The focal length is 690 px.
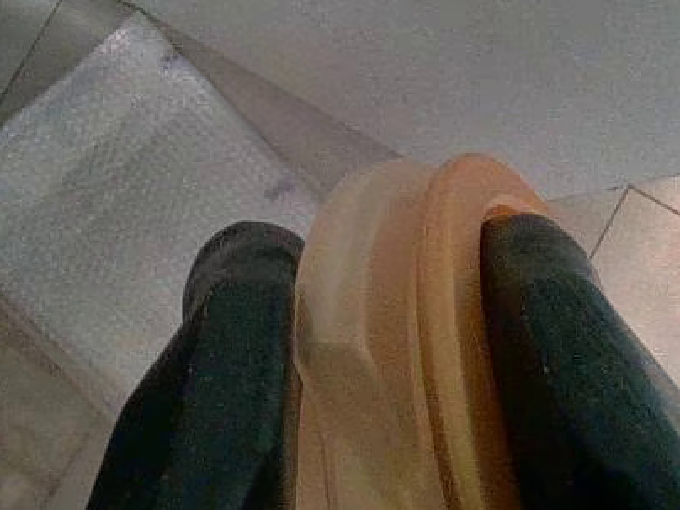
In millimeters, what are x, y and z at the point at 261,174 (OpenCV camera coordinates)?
(-77, -79, 674)

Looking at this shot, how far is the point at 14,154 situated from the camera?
25.93 inches

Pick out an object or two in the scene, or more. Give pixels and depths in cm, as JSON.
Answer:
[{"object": "orange lidded tub", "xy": [409, 382], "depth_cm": 6.7}]

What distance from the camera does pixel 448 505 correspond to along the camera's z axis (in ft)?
0.21

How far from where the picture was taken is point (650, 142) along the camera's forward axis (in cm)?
30.3

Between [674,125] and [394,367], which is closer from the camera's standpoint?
[394,367]

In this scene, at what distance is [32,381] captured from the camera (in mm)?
667

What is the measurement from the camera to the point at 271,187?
2.214 ft

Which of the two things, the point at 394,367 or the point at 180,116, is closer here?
the point at 394,367

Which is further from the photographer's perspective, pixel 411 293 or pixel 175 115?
pixel 175 115

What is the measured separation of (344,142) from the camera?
27.01 inches

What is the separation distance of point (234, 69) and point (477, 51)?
42.1cm

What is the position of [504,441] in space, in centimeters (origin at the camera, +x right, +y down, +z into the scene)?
(1.6, 1.8, 6.7)

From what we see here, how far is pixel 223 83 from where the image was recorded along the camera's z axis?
2.227ft

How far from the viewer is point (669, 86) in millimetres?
241

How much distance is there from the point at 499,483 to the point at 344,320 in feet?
0.07

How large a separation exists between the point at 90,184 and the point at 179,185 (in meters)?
0.09

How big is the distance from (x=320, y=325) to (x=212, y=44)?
63.2 centimetres
